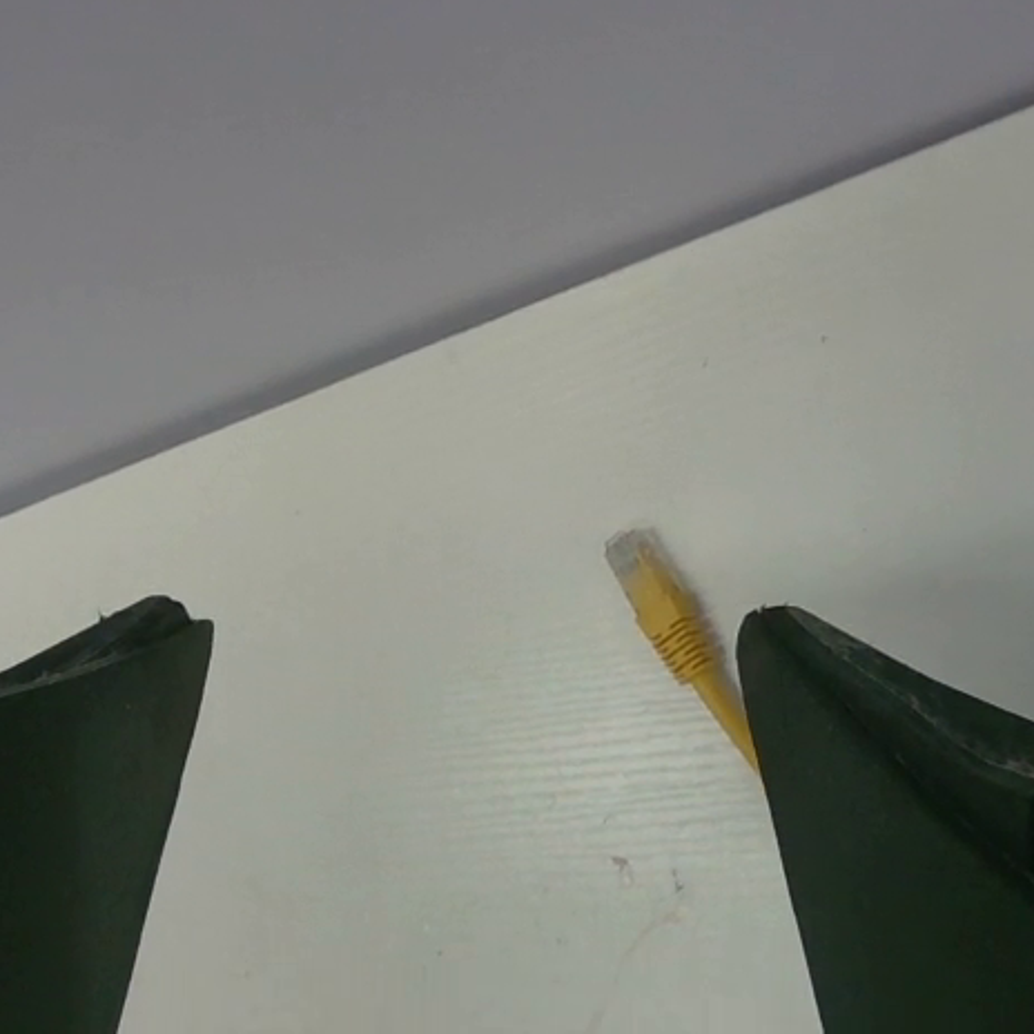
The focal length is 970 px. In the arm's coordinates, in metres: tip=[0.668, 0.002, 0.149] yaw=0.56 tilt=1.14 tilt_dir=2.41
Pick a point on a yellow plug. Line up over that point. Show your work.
Yellow plug: pixel (669, 611)
Going straight down, the gripper lands at: (724, 645)
Gap right in the image ≈ -0.013 m
Gap up in the image ≈ 0.009 m
Image right, in the arm's axes = (cos(yaw), sin(yaw)) = (cos(0.56), sin(0.56)) = (0.847, 0.531)
Image up, in the arm's axes = (-sin(yaw), cos(yaw)) = (-0.531, 0.847)
Move = gap right × image right + gap up × image up = -0.013 × (0.847, 0.531) + 0.009 × (-0.531, 0.847) = (-0.016, 0.001) m
Goal = tip + move = (0.668, 0.002) + (-0.016, 0.001) = (0.652, 0.003) m
Distance to move = √((-0.016)² + 0.001²) = 0.016 m
Lined up before the move (within 0.02 m)? 0.016 < 0.02, so yes
